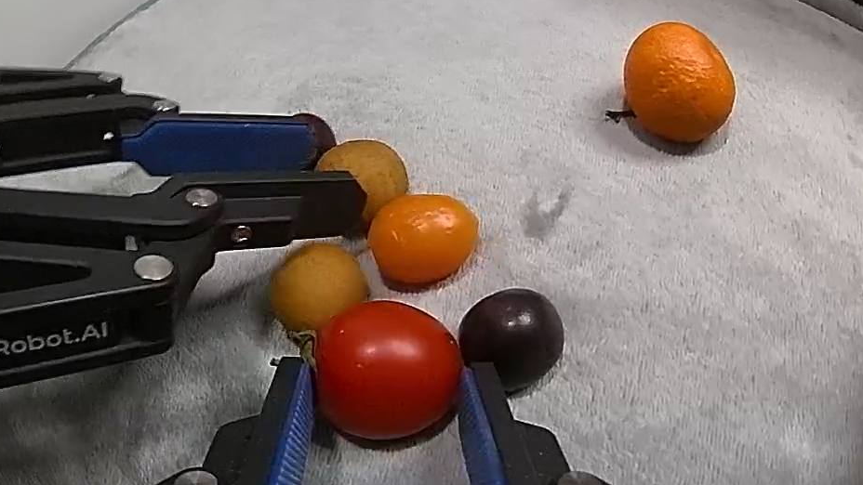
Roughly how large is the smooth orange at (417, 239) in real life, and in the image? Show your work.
Real size ≈ 2.8 cm
Edges: (368, 239), (477, 239)
Size in the image = 477 - 368 = 109 px
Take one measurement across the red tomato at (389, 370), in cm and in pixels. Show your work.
Real size ≈ 3.0 cm
Edges: (389, 301), (389, 439)
Size in the image = 439 - 301 = 138 px
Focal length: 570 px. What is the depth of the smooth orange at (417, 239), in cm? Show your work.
Depth = focal length · real size / size in the image = 570 · 2.8 / 109 = 14.6 cm
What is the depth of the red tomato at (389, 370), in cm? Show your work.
Depth = focal length · real size / size in the image = 570 · 3.0 / 138 = 12.4 cm
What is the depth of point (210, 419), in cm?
14.0
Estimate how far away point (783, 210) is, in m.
0.14
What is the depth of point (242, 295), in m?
0.16
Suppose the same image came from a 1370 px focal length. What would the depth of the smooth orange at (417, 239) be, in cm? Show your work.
Depth = focal length · real size / size in the image = 1370 · 2.8 / 109 = 35.2 cm
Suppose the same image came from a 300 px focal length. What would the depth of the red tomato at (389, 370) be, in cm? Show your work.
Depth = focal length · real size / size in the image = 300 · 3.0 / 138 = 6.5 cm
